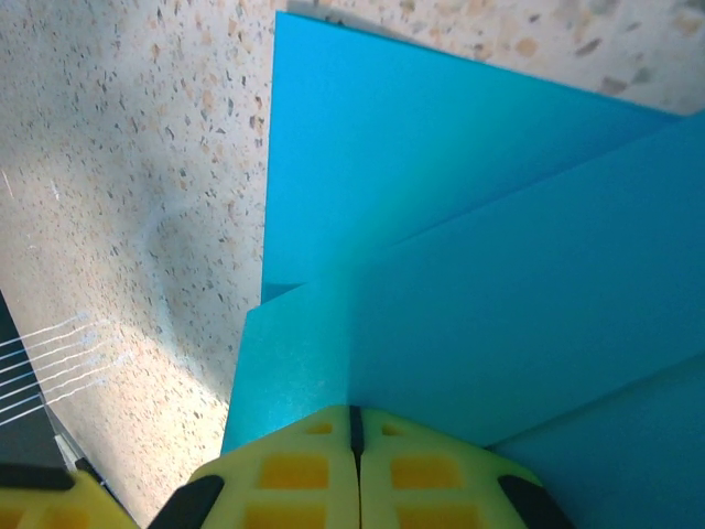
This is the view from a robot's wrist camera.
**What is the distance between the camera and the point at column 407, row 257? Give it in cm. Round it.**
7 cm

**Of the two, the point at column 432, row 411 and the point at column 296, row 325, which one is farther back?**
the point at column 296, row 325

**What's the distance from my viewpoint to the point at column 291, row 463? Give it in cm. Round it.**
7 cm

